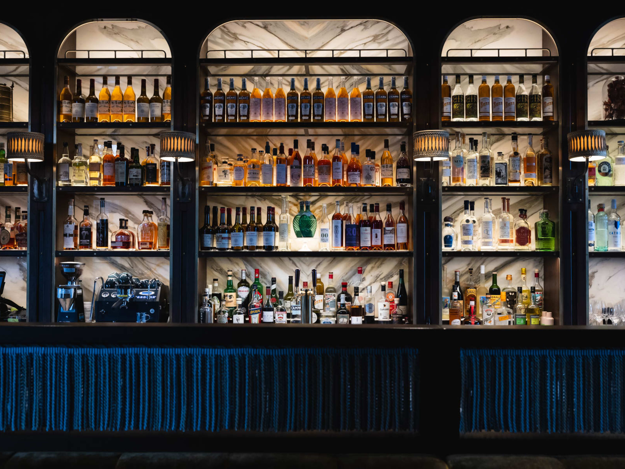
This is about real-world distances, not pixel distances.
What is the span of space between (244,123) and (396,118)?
916mm

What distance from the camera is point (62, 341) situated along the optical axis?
121 centimetres

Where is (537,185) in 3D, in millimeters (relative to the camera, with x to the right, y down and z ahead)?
(1349, -291, 2758)

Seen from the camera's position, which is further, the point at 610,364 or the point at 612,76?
the point at 612,76

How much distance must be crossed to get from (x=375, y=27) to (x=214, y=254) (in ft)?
6.11

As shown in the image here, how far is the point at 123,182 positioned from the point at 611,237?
3016 millimetres

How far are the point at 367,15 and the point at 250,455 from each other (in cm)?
248

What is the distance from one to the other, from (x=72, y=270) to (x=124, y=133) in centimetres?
96

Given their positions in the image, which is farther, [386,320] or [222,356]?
[386,320]

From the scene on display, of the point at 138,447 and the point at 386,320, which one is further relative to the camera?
the point at 386,320

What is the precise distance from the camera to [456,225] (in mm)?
3066

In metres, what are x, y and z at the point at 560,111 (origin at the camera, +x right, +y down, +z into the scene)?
(1.45, -0.72, 2.69)

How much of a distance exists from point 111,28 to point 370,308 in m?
2.57

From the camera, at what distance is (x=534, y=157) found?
111 inches

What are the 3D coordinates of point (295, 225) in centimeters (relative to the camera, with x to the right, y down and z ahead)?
(-11, -6, 299)

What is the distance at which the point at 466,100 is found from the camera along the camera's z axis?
2.81m

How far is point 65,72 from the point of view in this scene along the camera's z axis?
9.49 ft

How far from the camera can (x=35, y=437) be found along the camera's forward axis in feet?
3.90

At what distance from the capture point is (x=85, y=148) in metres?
3.10

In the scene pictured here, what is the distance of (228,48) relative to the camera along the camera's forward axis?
10.3ft

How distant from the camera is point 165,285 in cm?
306
